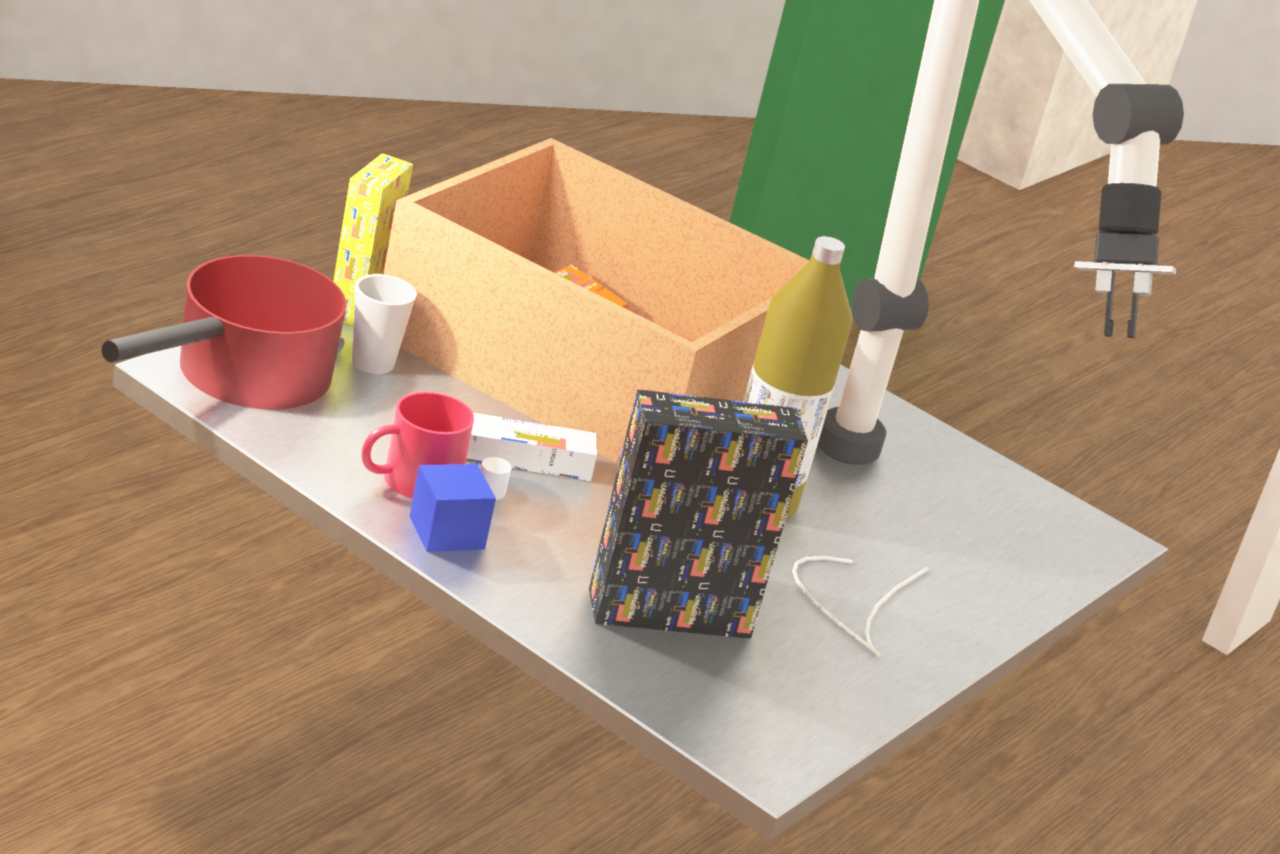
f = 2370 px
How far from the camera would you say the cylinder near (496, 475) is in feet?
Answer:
8.0 feet
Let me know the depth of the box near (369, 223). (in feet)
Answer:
8.7 feet
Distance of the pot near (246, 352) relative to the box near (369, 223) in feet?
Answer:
0.8 feet
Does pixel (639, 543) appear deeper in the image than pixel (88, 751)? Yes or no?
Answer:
no
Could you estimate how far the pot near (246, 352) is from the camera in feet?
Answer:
8.1 feet
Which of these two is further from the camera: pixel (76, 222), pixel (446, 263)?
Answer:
pixel (76, 222)
